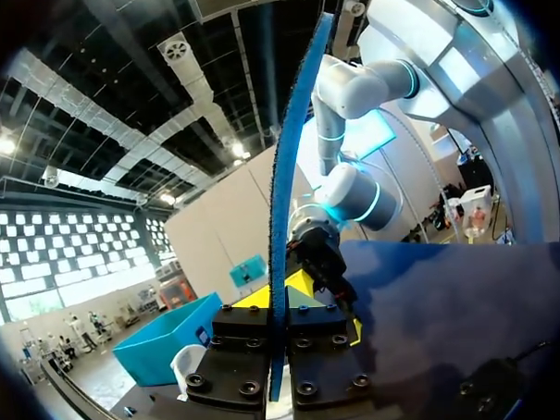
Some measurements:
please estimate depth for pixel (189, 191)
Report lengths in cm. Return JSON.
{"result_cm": 693.1}
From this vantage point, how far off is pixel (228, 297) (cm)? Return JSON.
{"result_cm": 234.0}
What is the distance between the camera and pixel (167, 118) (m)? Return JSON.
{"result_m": 3.911}
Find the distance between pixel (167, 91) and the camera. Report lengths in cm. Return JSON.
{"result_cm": 336.7}
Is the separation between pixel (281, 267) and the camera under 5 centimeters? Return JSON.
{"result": false}
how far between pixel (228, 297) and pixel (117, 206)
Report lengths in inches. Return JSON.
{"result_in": 265.5}
